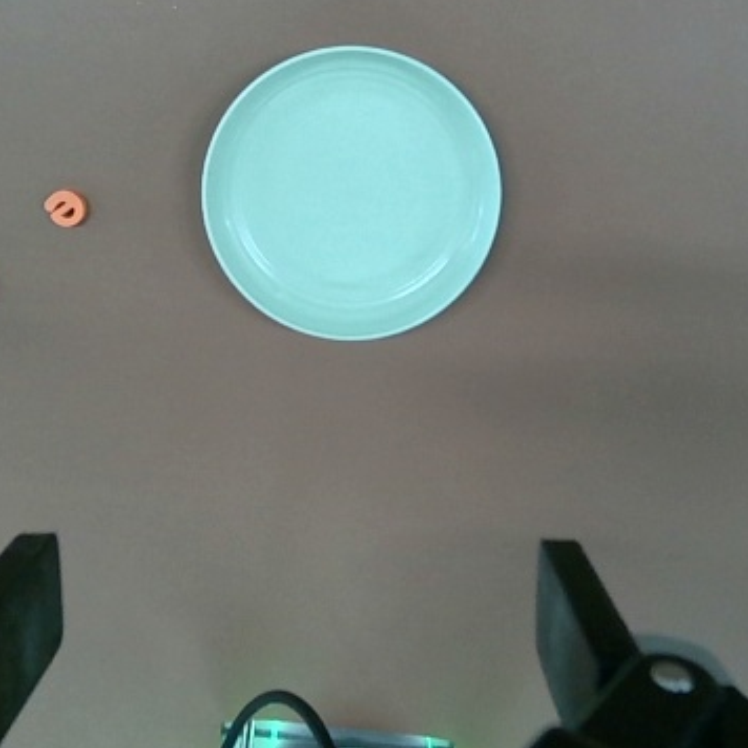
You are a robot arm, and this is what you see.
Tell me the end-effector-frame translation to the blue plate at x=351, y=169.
right: 0.9 cm, up: 7.7 cm and forward: 40.4 cm
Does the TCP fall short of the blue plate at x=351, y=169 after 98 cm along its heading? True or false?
false
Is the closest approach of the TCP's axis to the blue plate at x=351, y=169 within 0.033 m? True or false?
false
